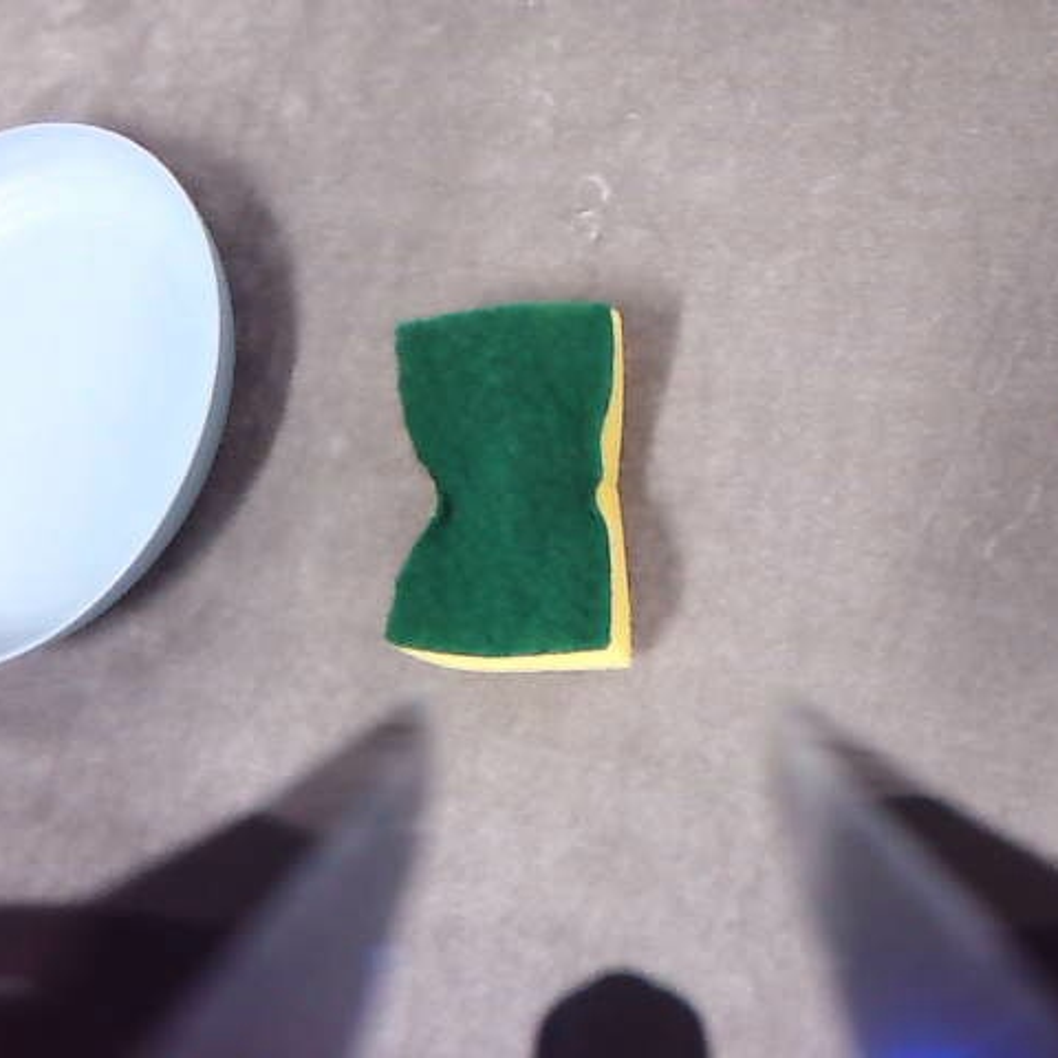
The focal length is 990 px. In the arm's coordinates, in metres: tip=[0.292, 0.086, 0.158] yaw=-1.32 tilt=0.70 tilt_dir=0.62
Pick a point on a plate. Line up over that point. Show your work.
Plate: pixel (38, 386)
Where the gripper would land: (761, 764)
Error right in the picture: about -0.264 m
Error up in the picture: about 0.138 m
Picture right, in the arm's axes = (cos(yaw), sin(yaw)) = (cos(-1.32), sin(-1.32)) = (0.248, -0.969)
Picture up, in the arm's axes = (-sin(yaw), cos(yaw)) = (0.969, 0.248)
Move = error right * picture right + error up * picture up = -0.264 * (0.248, -0.969) + 0.138 * (0.969, 0.248) = (0.068, 0.290) m
Target = tip + move = (0.292, 0.086) + (0.068, 0.290) = (0.360, 0.376) m
Distance to move = sqrt(0.068^2 + 0.290^2) = 0.298 m
Already lined up (within 0.02 m)? 0.298 >= 0.02, so no
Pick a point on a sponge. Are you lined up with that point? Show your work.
Sponge: pixel (512, 488)
Where the gripper would land: (761, 764)
Error right in the picture: about -0.060 m
Error up in the picture: about 0.072 m
Picture right, in the arm's axes = (cos(yaw), sin(yaw)) = (cos(-1.32), sin(-1.32)) = (0.248, -0.969)
Picture up, in the arm's axes = (-sin(yaw), cos(yaw)) = (0.969, 0.248)
Move = error right * picture right + error up * picture up = -0.060 * (0.248, -0.969) + 0.072 * (0.969, 0.248) = (0.055, 0.076) m
Target = tip + move = (0.292, 0.086) + (0.055, 0.076) = (0.347, 0.162) m
Distance to move = sqrt(0.055^2 + 0.076^2) = 0.094 m
Lined up (within 0.02 m)? 0.094 >= 0.02, so no
